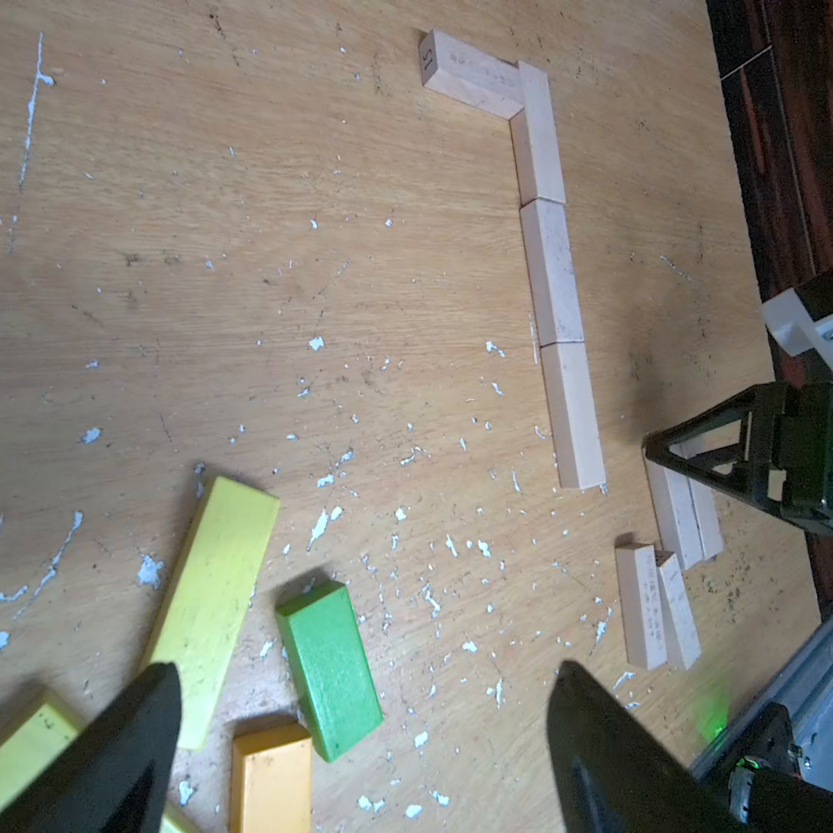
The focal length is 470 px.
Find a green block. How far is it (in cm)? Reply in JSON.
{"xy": [329, 671], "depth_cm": 19.7}
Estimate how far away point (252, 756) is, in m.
0.178
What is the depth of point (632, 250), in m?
0.388
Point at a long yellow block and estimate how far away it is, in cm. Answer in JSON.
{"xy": [211, 605], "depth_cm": 17.6}
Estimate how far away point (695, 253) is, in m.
0.449
